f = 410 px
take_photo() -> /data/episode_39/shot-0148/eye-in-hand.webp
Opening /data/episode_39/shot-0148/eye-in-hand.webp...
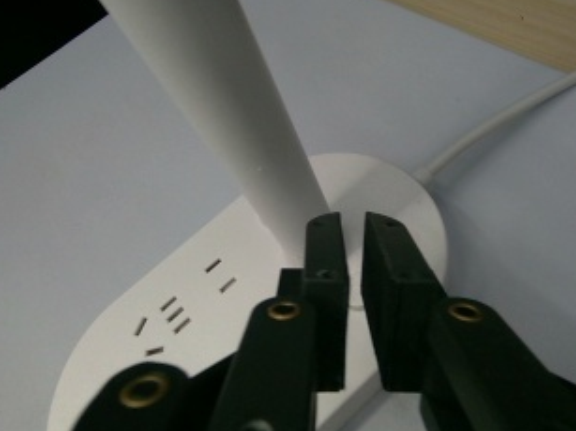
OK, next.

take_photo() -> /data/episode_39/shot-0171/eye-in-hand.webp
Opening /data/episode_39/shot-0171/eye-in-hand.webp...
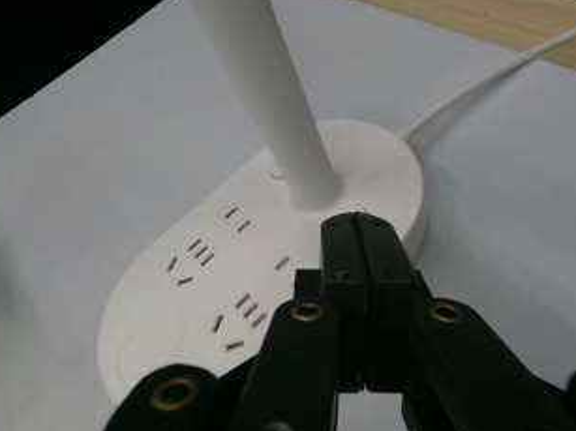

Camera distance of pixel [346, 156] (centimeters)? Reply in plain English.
About 20.7 centimeters.

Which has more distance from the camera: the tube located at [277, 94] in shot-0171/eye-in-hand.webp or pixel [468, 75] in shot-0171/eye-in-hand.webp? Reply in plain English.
Pixel [468, 75] in shot-0171/eye-in-hand.webp is further away.

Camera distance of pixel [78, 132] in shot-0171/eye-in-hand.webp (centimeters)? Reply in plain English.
36.1 centimeters from the camera.

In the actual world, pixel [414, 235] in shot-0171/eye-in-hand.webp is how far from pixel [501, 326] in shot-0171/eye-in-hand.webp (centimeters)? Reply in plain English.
They're about 5.4 centimeters apart.

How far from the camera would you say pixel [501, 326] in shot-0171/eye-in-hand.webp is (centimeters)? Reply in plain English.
Depth: 16.8 centimeters.

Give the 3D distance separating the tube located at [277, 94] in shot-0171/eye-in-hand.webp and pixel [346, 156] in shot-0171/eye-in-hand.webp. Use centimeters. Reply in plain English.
It's about 7.5 centimeters.

